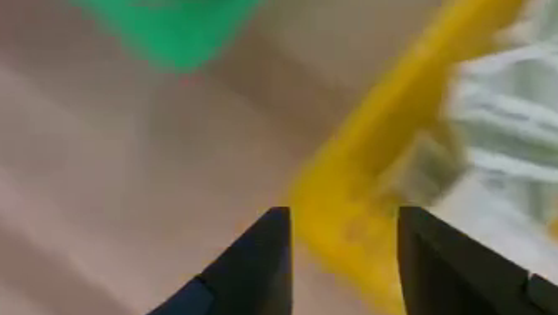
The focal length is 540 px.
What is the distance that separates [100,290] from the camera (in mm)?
186

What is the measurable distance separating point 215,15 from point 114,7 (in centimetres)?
2.1

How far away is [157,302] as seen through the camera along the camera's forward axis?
0.608ft

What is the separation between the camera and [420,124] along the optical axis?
0.534ft

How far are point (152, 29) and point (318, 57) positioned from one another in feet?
0.215

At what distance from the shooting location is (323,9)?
0.537ft

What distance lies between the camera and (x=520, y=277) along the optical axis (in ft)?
0.257

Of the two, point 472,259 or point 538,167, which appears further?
point 538,167

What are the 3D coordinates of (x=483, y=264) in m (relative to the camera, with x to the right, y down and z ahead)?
(0.032, 0.016, 0.083)

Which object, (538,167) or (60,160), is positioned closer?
(538,167)

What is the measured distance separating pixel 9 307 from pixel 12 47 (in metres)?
0.087

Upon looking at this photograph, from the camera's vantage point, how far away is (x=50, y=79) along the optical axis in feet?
0.566

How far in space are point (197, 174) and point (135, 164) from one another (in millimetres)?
20

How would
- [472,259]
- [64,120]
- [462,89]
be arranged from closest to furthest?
[472,259]
[462,89]
[64,120]

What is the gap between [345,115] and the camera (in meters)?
0.169

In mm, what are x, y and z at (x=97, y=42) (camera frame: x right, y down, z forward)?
(-56, -36, 170)

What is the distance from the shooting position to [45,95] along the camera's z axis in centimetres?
17.4

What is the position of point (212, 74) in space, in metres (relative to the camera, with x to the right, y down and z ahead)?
(-0.020, -0.026, 0.169)

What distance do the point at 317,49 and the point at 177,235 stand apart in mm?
75

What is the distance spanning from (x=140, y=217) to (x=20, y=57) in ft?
0.205

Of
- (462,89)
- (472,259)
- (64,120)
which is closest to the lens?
(472,259)

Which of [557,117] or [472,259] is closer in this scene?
[472,259]

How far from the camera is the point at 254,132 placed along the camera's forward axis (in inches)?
6.77
